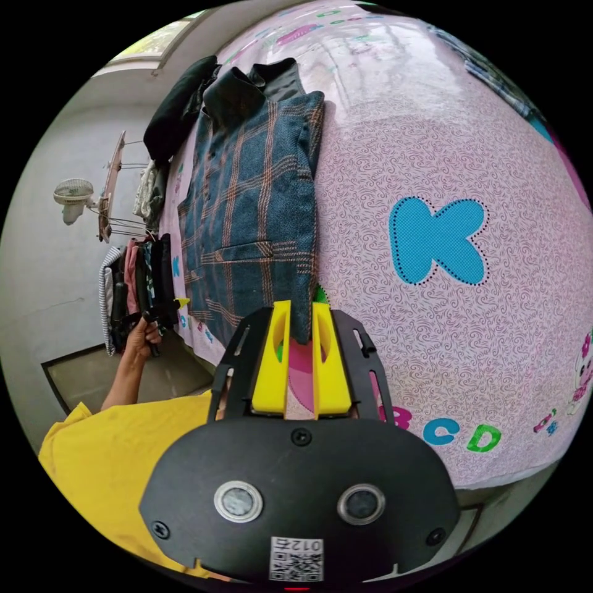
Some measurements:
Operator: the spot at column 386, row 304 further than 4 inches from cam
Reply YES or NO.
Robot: YES
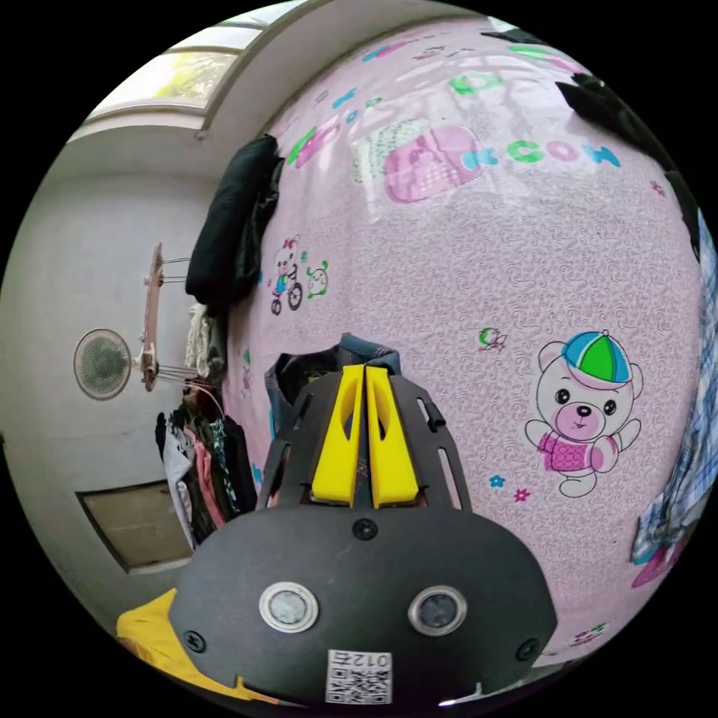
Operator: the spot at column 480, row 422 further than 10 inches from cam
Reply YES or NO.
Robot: NO
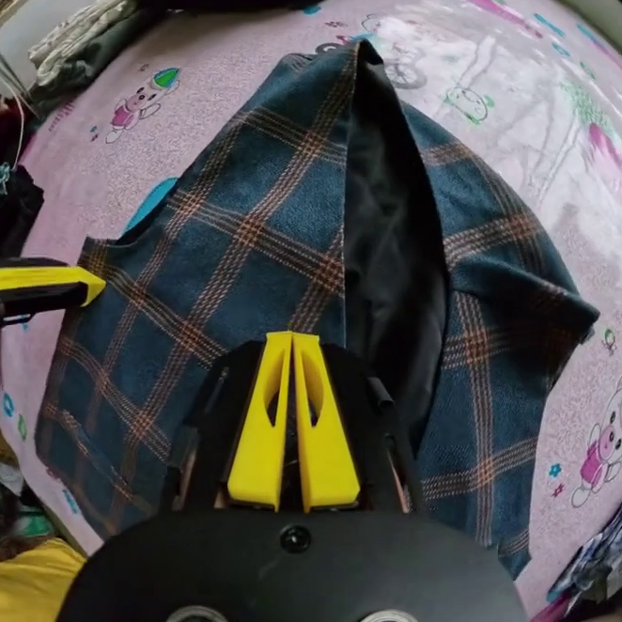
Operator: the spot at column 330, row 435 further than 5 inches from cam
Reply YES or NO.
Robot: NO
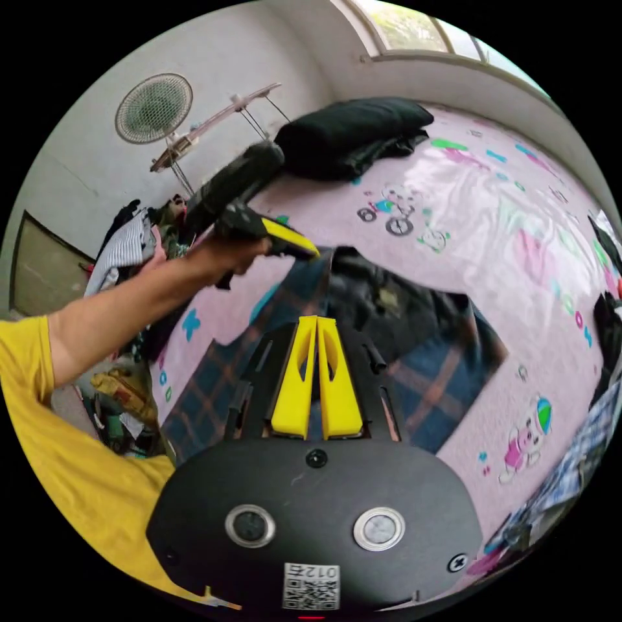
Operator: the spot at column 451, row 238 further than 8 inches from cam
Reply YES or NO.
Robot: YES
